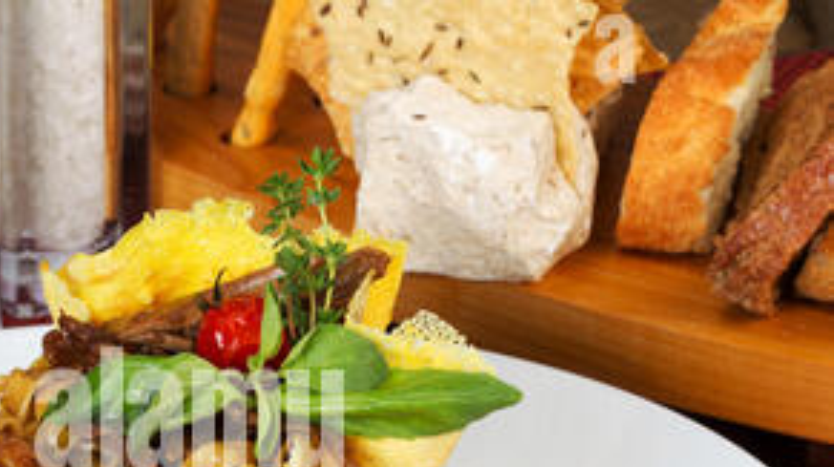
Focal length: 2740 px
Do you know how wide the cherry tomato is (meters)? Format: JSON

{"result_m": 0.019}

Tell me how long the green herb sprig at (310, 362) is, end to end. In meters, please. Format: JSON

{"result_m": 0.105}

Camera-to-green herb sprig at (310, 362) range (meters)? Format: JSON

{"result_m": 0.614}

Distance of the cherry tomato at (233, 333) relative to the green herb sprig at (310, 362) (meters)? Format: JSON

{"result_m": 0.029}

